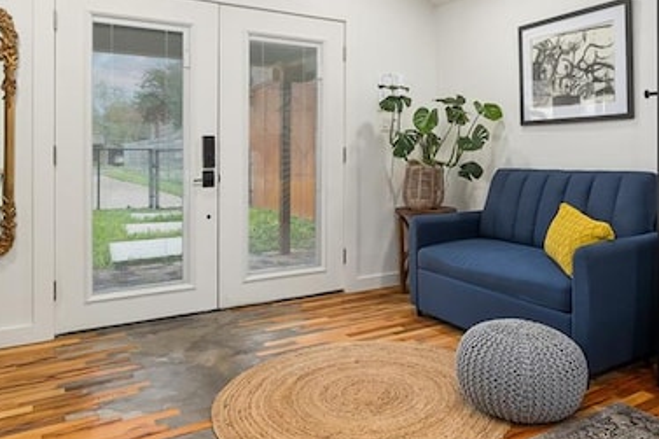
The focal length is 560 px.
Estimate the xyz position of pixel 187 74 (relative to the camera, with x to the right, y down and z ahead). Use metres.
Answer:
(-0.96, -1.01, 3.96)

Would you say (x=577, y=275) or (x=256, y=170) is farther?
(x=256, y=170)

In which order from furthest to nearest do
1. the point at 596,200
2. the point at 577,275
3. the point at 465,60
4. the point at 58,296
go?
1. the point at 465,60
2. the point at 58,296
3. the point at 596,200
4. the point at 577,275

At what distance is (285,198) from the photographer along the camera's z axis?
437cm

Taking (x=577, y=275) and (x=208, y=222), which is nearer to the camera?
(x=577, y=275)

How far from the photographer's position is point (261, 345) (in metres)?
3.47

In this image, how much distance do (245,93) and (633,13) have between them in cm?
266

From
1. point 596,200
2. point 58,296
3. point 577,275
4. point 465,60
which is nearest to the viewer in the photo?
point 577,275

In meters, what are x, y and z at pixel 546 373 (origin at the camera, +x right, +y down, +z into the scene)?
(0.87, 0.61, 2.21)

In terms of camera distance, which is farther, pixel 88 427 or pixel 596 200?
pixel 596 200

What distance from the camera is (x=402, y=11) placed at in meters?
4.65

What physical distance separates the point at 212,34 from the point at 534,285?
108 inches

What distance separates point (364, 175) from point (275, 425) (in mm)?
2504

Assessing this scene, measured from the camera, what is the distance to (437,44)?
4.84 meters

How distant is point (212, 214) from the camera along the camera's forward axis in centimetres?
411

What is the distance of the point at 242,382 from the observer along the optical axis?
2.94 meters

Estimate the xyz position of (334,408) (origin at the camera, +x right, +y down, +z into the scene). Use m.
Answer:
(0.04, 0.82, 2.60)

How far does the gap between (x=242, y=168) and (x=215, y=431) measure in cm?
210

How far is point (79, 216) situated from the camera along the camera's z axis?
3778mm

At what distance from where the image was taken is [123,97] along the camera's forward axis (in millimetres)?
3840

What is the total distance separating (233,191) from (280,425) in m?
2.05

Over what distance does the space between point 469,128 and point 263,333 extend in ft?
7.50

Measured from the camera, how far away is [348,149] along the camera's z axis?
452 cm
